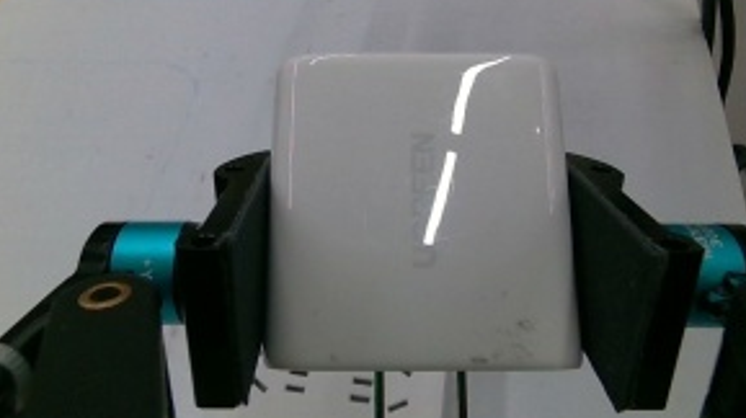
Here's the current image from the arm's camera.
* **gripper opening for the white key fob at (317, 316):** Not visible
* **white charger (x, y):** (422, 218)
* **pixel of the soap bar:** Not in view
